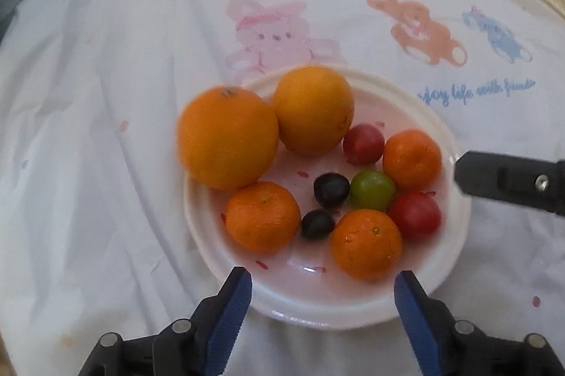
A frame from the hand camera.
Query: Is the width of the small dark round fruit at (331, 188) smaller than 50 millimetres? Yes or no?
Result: yes
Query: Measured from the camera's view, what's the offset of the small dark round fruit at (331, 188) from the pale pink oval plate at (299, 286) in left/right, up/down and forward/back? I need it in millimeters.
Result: right by 20 millimetres, then up by 61 millimetres, then forward by 15 millimetres
